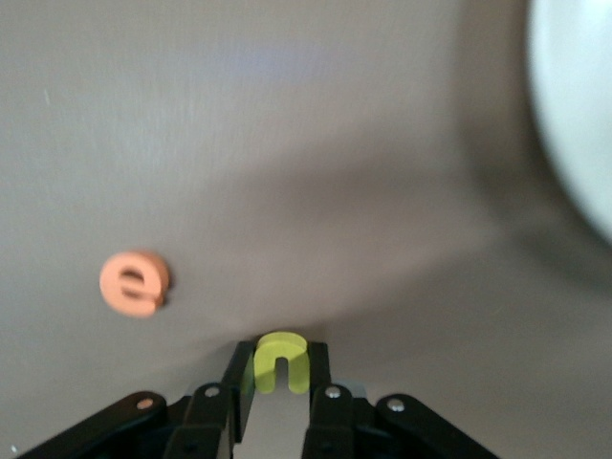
Q1. How far is the beige plate at x=577, y=116 from me, looking through this camera?
(A) 27 cm
(B) 52 cm
(C) 14 cm
(D) 7 cm
A1. C

Q2. How far is point x=261, y=393 from me, looking through this camera?
(A) 10 cm
(B) 17 cm
(C) 28 cm
(D) 6 cm
A2. B

Q3. Point x=456, y=407 further away than point x=311, y=87?
(A) No
(B) Yes
A3. B

Q4. What is the depth value of point x=447, y=207?
(A) 29 cm
(B) 15 cm
(C) 4 cm
(D) 8 cm
A4. B

Q5. How far from point x=261, y=393 is the beige plate at x=577, y=116?
(A) 17 cm
(B) 11 cm
A5. A

Q6. If you stretched a string from point x=237, y=438 straight to point x=470, y=415, how long would it be?
(A) 23 cm
(B) 11 cm
(C) 8 cm
(D) 16 cm
A6. B

Q7. Which of these is closer to the viewer: point x=470, y=415 or point x=237, y=438?
(A) point x=470, y=415
(B) point x=237, y=438
A7. B

Q8. Estimate the distance from the camera to point x=438, y=358.
(A) 35 cm
(B) 16 cm
(C) 73 cm
A8. B

